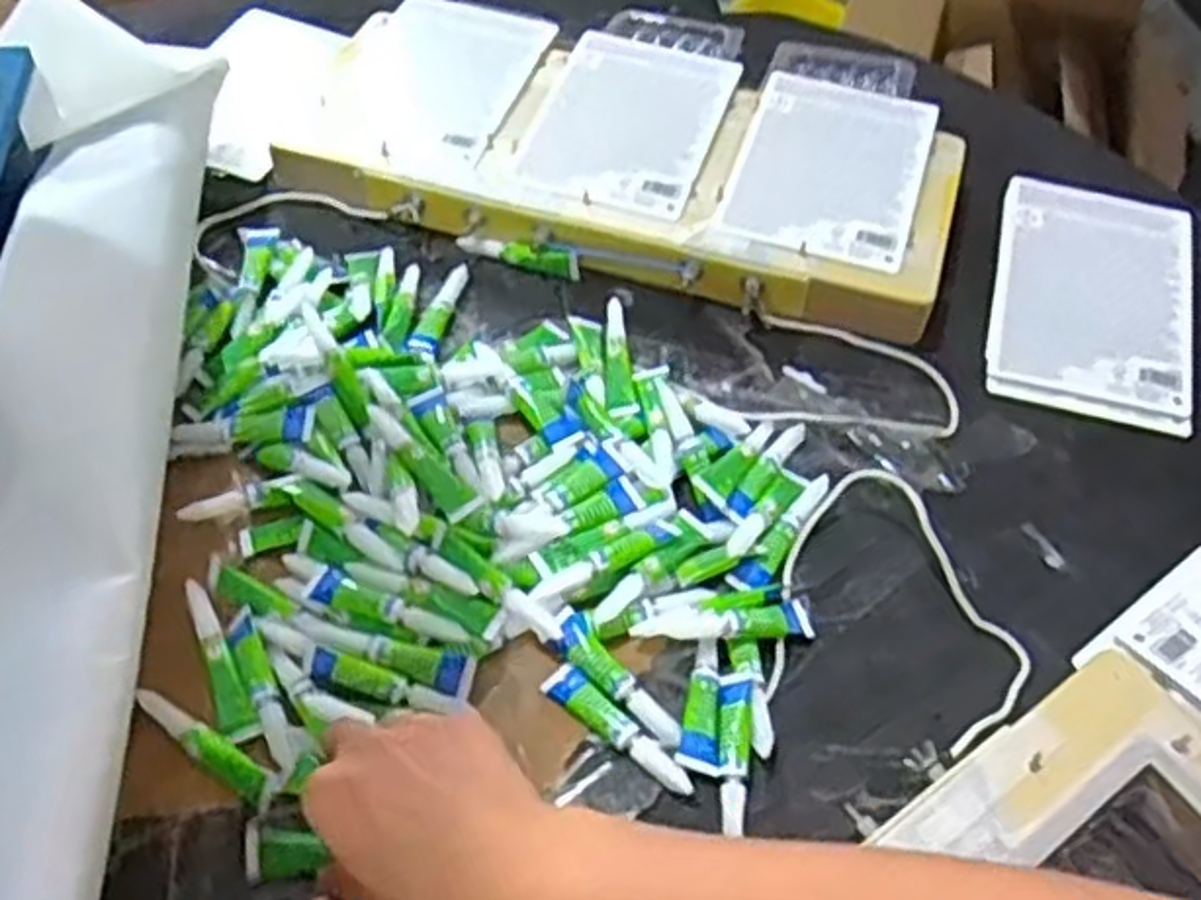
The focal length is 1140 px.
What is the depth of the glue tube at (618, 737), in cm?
51.6
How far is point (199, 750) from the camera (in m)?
0.496
